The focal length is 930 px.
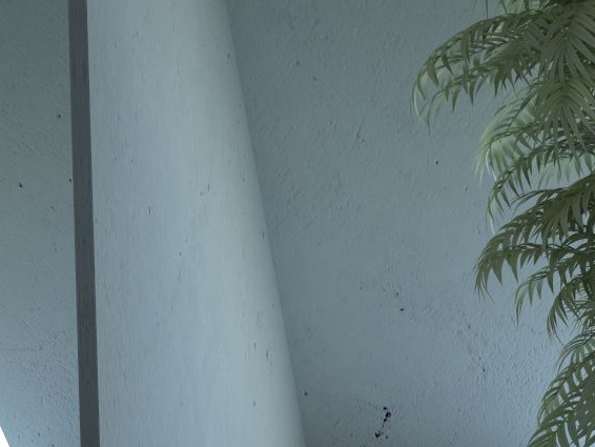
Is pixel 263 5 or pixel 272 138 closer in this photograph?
pixel 263 5

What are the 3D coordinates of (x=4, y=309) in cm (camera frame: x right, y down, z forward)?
(-39, 12, 129)

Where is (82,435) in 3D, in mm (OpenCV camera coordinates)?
(-341, 338, 1527)

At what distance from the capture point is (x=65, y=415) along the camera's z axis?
57.8 inches

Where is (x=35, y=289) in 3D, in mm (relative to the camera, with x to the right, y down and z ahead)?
(-375, 95, 1382)

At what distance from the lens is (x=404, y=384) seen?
332 centimetres

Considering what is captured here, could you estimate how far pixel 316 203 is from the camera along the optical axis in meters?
2.91

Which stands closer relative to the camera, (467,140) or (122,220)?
(122,220)

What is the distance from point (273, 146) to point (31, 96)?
1.45 meters

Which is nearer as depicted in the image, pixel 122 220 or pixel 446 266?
pixel 122 220

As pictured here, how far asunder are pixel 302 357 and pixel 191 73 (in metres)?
1.40

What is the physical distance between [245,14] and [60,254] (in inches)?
50.6

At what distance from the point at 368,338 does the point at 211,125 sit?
1161 mm

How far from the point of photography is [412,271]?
3.03 meters

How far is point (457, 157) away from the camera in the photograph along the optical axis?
2.76 metres

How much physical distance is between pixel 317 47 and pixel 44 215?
135 centimetres

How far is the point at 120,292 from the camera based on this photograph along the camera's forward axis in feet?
5.49

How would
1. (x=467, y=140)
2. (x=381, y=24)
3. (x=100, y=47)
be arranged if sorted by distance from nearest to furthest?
(x=100, y=47) < (x=381, y=24) < (x=467, y=140)

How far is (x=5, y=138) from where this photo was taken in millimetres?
1313

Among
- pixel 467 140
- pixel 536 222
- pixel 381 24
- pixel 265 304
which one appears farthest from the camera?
pixel 265 304

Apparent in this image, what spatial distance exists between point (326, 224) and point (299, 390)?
75cm

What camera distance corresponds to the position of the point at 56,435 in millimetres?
1431

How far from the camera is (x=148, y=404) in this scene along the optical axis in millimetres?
1798
